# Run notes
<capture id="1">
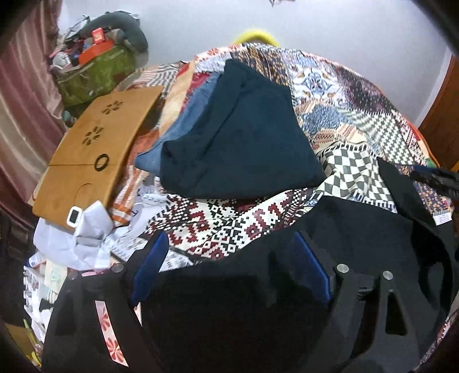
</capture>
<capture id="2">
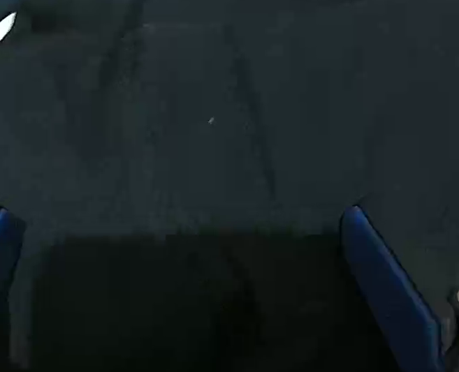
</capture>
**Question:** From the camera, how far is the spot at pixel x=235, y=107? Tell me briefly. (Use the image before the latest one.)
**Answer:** Estimated at 320 millimeters.

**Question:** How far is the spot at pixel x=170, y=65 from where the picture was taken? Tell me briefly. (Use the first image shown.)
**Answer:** Roughly 655 millimeters from the viewpoint.

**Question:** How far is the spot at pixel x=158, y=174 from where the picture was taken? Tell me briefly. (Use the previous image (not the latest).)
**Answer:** Roughly 269 millimeters.

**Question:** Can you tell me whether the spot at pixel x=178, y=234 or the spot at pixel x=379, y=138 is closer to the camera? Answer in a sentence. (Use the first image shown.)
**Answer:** The spot at pixel x=178, y=234 is closer to the camera.

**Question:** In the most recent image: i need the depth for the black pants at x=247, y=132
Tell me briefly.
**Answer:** Somewhere near 128 millimeters.

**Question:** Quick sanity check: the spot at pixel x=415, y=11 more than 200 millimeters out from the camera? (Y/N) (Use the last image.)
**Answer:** N

